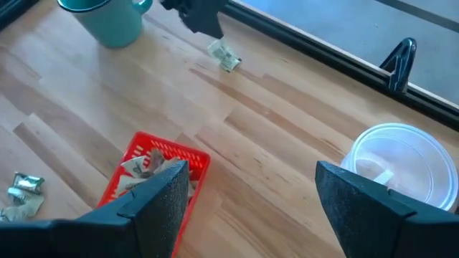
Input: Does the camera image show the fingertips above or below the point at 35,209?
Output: Above.
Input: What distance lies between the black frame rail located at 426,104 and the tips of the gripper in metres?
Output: 0.368 m.
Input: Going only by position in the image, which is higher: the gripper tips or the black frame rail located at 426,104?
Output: The black frame rail located at 426,104.
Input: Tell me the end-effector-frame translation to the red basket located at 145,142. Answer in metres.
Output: 0.137 m to the left, then 0.078 m down, then 0.208 m forward.
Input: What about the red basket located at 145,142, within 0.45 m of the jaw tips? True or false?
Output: True.
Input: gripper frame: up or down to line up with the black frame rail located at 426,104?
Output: Down.
